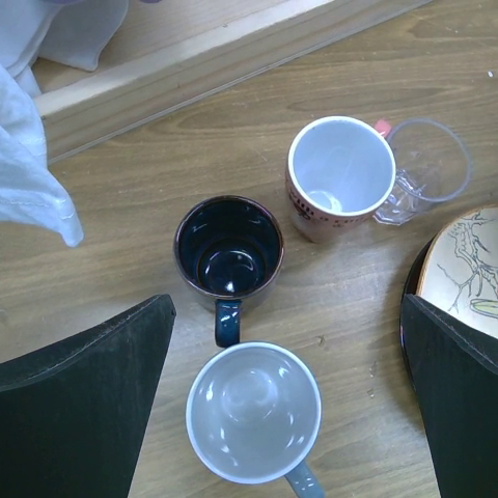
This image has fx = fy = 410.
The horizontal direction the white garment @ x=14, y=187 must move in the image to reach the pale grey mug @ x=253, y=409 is right.
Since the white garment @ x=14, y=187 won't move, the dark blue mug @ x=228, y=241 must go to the left in the image to meet it.
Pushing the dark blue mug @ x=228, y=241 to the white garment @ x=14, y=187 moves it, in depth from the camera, closer
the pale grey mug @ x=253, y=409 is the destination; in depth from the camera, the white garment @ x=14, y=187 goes farther
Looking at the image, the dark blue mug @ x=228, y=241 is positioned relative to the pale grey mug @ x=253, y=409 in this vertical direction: up.
